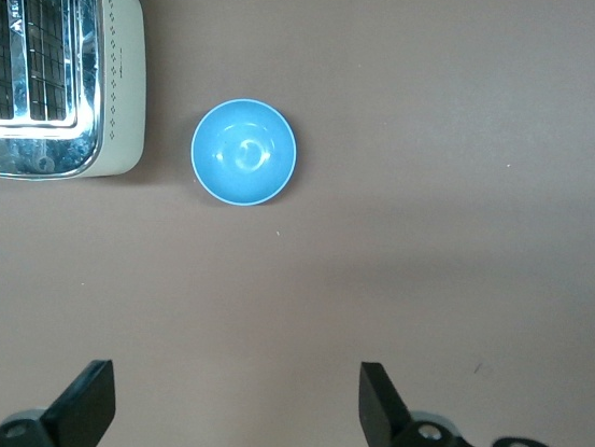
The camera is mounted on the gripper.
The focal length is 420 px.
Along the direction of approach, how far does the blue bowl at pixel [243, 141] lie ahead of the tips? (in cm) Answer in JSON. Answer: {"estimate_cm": 41.7}
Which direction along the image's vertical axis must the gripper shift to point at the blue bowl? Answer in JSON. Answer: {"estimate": "up"}
